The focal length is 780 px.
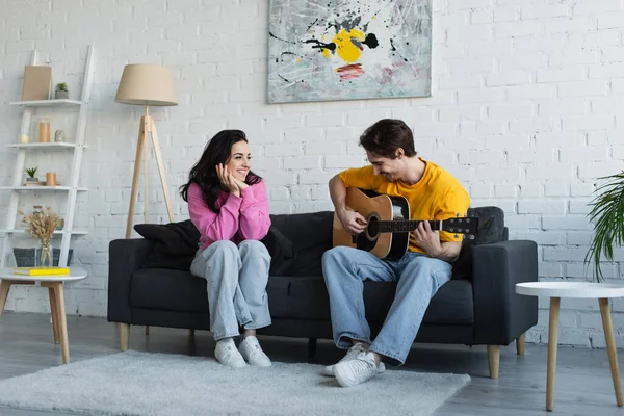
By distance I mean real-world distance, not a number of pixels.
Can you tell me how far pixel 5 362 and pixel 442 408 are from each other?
6.21 ft

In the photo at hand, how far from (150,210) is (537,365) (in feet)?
8.36

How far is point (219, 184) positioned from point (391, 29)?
138 cm

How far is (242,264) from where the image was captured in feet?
10.9

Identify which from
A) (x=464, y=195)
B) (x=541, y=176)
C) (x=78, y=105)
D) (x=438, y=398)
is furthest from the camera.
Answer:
(x=78, y=105)

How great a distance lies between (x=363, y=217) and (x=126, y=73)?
74.5 inches

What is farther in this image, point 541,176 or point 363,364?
point 541,176

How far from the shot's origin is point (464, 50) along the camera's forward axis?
161 inches

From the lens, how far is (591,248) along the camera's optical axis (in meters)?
3.76

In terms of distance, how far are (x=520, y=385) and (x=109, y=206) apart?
2.96 meters

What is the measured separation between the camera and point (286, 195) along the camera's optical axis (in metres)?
4.46

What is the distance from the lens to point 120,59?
16.2ft

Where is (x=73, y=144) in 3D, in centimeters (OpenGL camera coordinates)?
(-151, 40, -491)

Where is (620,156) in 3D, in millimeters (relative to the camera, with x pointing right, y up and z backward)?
(1506, 251, -3793)

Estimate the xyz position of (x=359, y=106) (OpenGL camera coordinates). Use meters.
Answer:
(0.26, 0.56, -4.30)

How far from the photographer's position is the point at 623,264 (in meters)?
3.79

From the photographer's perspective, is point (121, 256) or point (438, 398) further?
point (121, 256)

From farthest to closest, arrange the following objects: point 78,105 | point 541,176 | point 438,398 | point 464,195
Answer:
point 78,105
point 541,176
point 464,195
point 438,398

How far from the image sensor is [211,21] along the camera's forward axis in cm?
468

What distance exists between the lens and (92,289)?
4973 millimetres

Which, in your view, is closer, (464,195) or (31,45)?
(464,195)

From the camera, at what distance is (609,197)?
330 centimetres

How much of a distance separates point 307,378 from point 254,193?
927 millimetres
